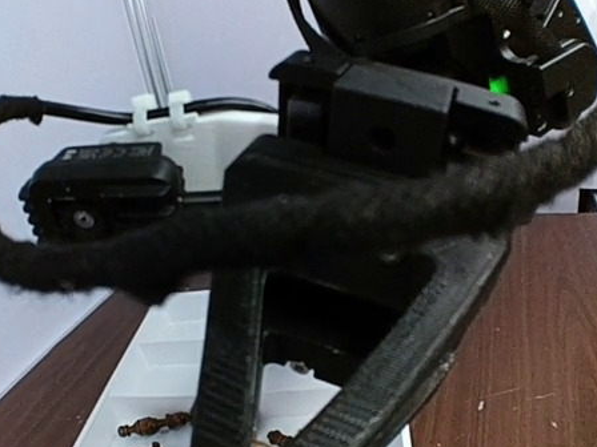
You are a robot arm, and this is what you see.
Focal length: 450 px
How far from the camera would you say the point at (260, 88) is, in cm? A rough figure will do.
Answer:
I'd estimate 74 cm.
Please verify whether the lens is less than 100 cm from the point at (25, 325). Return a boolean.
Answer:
True
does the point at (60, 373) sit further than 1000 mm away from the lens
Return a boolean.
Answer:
False
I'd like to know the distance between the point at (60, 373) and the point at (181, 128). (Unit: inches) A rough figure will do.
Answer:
Somewhere around 18 in.
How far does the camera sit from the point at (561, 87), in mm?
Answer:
Depth: 167 mm.
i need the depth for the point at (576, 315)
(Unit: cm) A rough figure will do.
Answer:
The camera is 39 cm from the point at (576, 315).
